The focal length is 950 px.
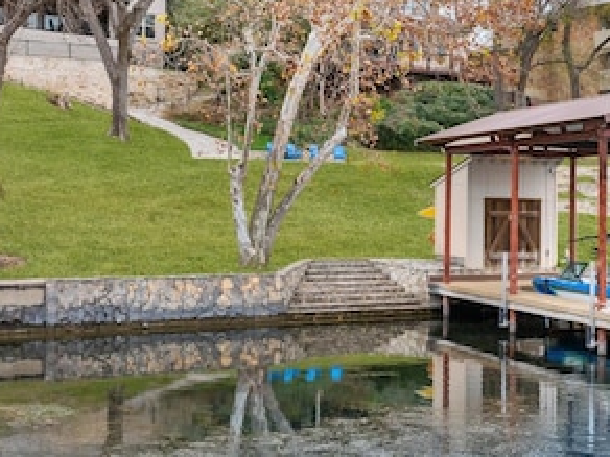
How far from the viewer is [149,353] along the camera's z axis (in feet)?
61.8

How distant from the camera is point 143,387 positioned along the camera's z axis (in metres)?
15.8

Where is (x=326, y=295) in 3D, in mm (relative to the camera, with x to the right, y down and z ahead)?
(549, 1619, 23174)

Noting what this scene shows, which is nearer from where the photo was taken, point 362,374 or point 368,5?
point 362,374

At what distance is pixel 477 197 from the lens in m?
25.4

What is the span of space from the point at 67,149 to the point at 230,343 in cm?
1819

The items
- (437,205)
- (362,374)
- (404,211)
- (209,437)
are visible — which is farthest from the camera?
(404,211)

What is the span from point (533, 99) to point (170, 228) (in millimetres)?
37853

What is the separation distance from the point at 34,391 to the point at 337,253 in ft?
38.1

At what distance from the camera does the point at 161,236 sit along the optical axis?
25764 millimetres

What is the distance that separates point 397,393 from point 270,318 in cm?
741

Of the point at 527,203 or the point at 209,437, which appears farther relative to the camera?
the point at 527,203

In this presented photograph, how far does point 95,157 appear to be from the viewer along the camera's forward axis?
3508 centimetres

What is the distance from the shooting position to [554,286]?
2100cm

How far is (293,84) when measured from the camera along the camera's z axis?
75.0 ft

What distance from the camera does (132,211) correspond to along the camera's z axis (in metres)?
28.2

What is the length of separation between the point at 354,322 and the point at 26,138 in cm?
1919

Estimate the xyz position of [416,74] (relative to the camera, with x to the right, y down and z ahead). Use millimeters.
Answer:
(6407, -8852, 53804)

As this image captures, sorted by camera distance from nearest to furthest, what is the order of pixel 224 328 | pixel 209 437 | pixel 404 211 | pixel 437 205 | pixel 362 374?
1. pixel 209 437
2. pixel 362 374
3. pixel 224 328
4. pixel 437 205
5. pixel 404 211

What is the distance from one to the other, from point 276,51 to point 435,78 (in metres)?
33.5

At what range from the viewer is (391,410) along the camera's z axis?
46.1 ft

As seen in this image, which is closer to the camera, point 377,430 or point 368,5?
point 377,430

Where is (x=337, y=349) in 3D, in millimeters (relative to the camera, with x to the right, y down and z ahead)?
(670, 2449, 19334)
